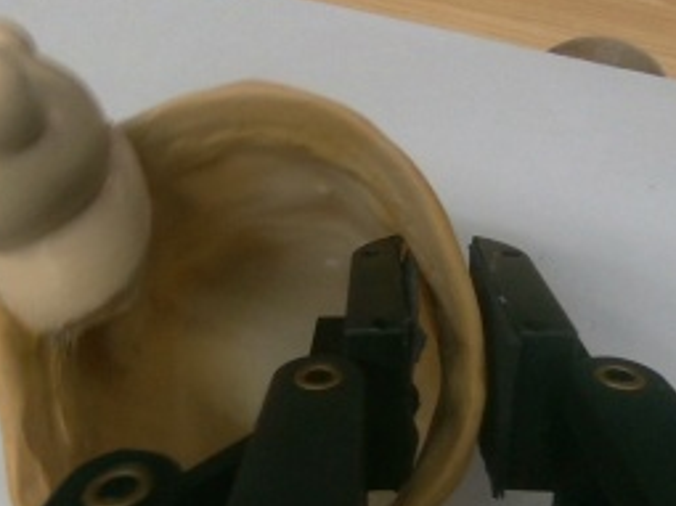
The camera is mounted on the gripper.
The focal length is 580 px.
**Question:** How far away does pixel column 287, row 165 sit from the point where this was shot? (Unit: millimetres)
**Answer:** 98

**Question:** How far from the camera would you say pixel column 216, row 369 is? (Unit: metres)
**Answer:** 0.131

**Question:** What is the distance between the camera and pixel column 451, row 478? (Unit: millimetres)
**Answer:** 83

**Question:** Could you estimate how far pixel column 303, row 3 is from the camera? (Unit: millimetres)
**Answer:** 238

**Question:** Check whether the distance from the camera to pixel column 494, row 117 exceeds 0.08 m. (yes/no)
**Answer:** Yes.

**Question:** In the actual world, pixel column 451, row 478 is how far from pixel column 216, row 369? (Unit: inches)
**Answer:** 2.6

